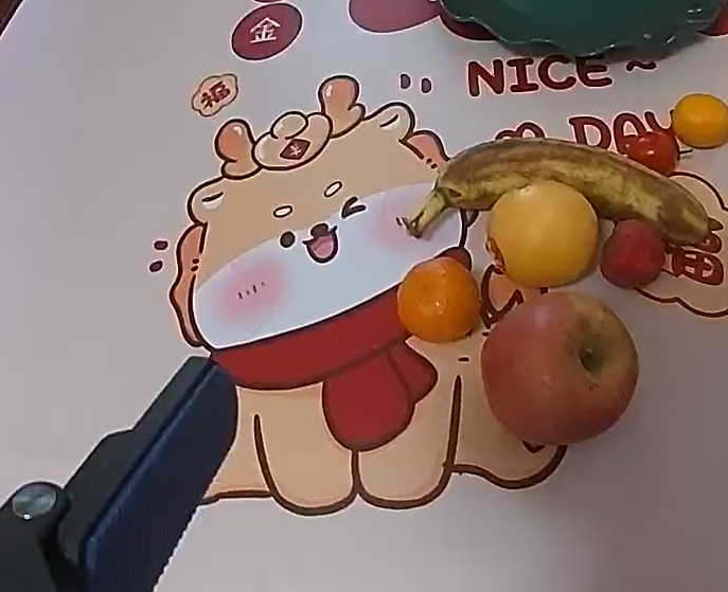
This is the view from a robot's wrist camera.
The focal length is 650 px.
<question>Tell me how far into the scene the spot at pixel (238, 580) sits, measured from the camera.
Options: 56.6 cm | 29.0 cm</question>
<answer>29.0 cm</answer>
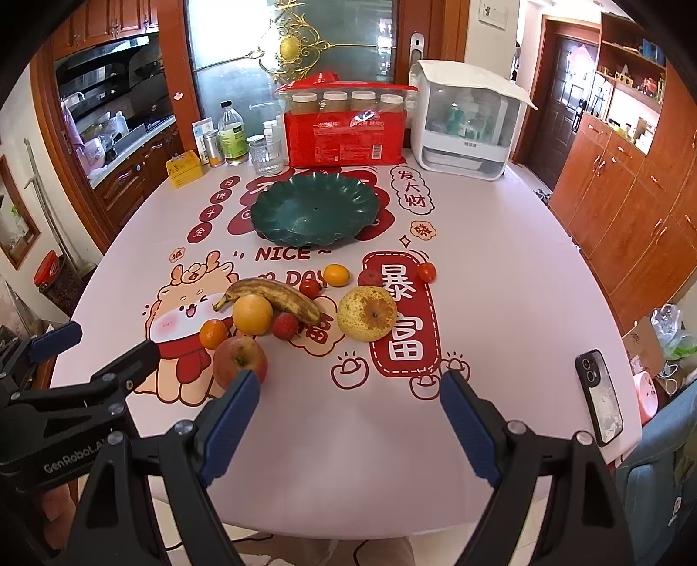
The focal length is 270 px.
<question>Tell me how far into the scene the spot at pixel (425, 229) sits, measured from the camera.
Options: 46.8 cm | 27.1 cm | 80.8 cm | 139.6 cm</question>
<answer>46.8 cm</answer>
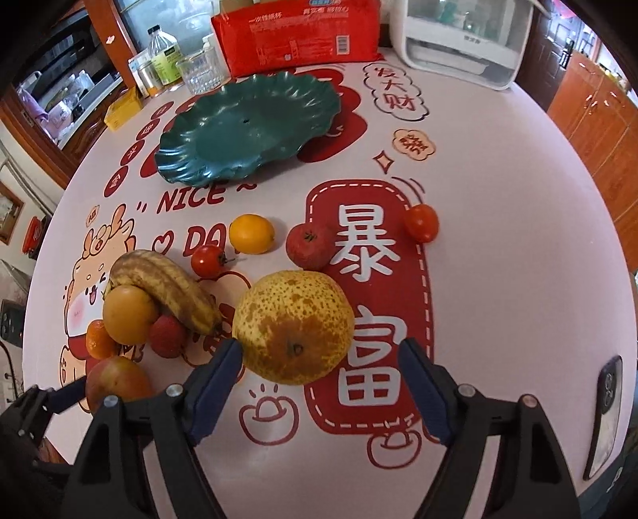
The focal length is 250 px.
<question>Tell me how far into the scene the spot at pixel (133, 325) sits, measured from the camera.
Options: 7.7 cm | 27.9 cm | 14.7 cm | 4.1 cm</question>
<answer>14.7 cm</answer>
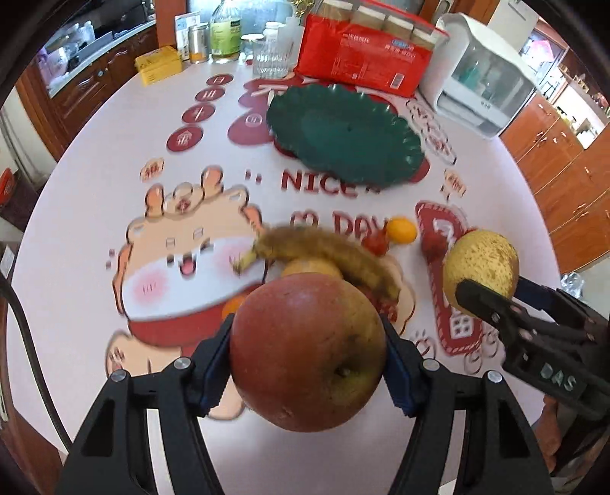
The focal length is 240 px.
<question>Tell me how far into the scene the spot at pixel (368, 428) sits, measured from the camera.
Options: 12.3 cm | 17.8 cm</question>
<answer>17.8 cm</answer>
